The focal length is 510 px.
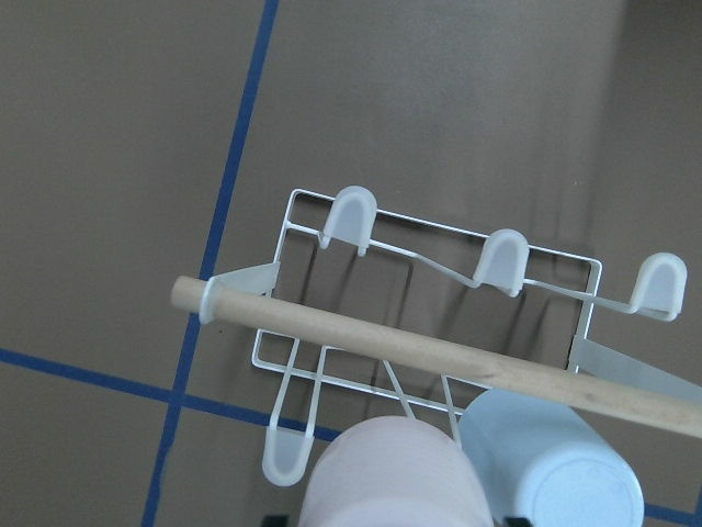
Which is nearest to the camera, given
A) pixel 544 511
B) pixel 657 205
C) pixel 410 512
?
pixel 410 512

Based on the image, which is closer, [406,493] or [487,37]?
[406,493]

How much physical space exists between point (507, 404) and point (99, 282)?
30.0cm

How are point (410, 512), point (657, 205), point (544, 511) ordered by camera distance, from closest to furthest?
1. point (410, 512)
2. point (544, 511)
3. point (657, 205)

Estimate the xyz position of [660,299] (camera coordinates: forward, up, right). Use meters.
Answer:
(0.214, -0.016, 0.131)

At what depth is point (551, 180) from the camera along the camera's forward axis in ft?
1.218

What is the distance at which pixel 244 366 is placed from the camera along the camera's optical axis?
38.0 cm

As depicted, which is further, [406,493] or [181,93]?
[181,93]

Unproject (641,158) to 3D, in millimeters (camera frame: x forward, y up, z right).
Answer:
(369, 75, 211)

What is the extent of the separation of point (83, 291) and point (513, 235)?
1.046 ft

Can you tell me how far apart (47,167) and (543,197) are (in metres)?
0.369

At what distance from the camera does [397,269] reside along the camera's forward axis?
373mm

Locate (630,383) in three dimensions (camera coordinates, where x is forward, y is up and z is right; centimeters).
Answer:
(28.6, -6.9, 15.7)

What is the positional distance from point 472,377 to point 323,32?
283 mm

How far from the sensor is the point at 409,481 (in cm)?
14.5

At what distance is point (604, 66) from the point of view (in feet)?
1.210

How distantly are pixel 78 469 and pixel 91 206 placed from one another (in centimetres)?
19.9

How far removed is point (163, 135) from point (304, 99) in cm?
10.8

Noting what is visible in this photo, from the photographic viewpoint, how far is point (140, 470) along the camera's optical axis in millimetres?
382

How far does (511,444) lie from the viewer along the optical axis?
236mm

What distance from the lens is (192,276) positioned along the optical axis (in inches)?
14.91

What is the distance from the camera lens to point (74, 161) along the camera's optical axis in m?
0.379

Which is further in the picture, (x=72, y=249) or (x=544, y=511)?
(x=72, y=249)
